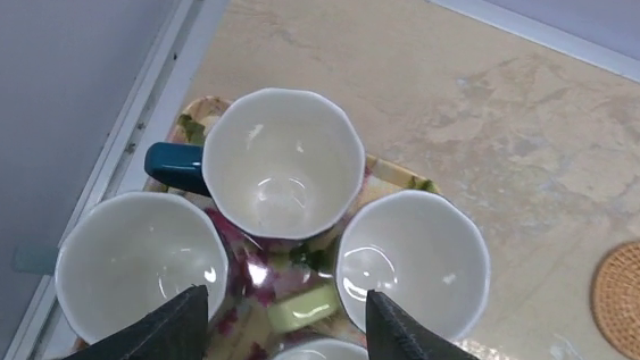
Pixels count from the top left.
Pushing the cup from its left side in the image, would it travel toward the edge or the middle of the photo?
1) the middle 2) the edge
1
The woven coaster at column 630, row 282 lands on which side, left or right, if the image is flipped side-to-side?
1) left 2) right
1
